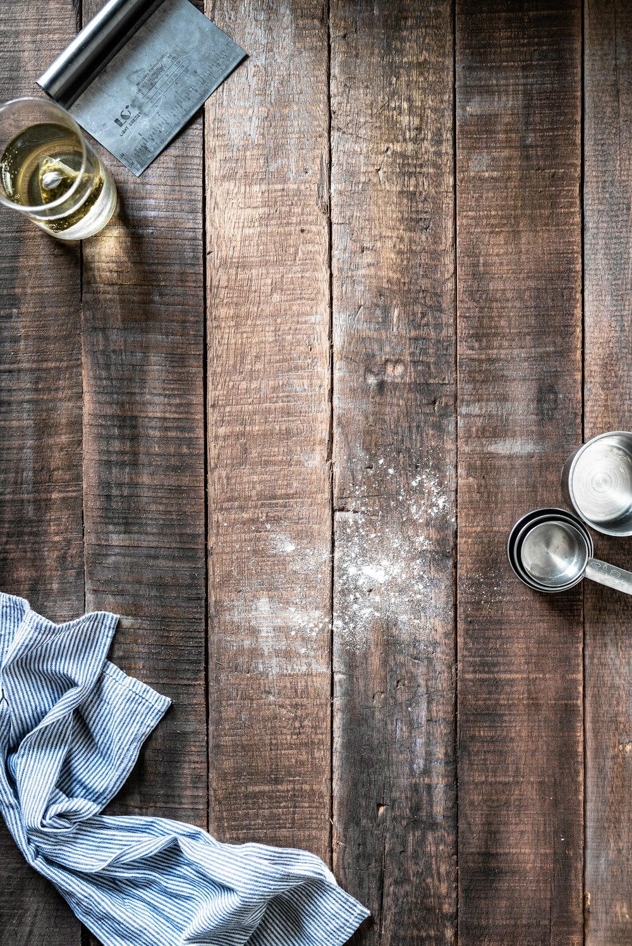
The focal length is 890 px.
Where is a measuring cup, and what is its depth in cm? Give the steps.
Position in the image: (525, 529)
Edge pixels: (510, 564), (561, 509)
Size in pixels = sqrt((561 - 510)^2 + (564 - 509)^2) = 75 px
Real size: about 6.5 cm
Depth = focal length * real size / size in pixels = 890 * 6.5 / 75 = 77.1 cm
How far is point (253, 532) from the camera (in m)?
0.786
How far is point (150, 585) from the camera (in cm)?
78.9
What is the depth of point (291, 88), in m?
0.775
